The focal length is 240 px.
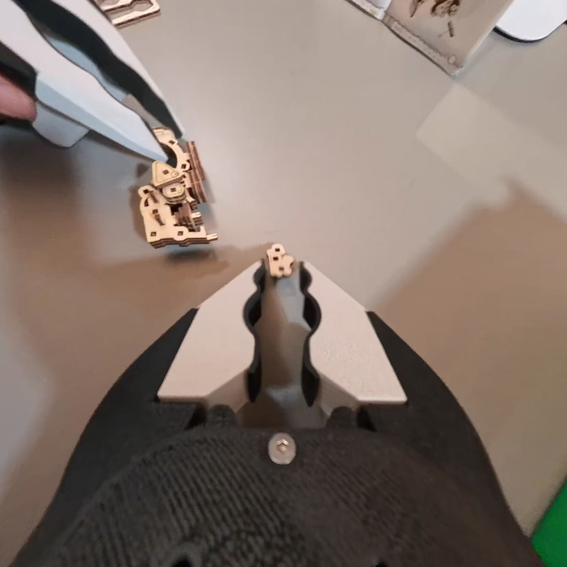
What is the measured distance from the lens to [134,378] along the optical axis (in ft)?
0.222

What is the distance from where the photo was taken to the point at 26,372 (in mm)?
136

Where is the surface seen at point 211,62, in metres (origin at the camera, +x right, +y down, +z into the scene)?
(-0.062, -0.189, 0.203)

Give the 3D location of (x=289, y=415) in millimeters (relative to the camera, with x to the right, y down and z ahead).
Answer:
(3, 75, 136)

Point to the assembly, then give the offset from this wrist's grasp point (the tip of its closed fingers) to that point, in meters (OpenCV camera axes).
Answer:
[174, 199], offset (-0.065, -0.036, -0.010)

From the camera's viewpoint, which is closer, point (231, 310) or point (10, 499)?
point (231, 310)

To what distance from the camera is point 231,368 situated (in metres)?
0.071

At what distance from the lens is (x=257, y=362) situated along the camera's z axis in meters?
0.074

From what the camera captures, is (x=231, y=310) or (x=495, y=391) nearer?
(x=231, y=310)

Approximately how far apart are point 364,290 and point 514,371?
0.101 m

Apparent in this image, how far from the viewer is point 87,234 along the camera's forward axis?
16.0cm

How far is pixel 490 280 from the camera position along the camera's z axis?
6.34 inches

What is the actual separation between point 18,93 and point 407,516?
23.2 centimetres

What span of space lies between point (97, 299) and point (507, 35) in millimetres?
415

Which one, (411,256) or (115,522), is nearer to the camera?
(115,522)

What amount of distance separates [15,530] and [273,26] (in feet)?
1.282

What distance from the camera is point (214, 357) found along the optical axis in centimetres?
7.4

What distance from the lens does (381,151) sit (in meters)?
0.186
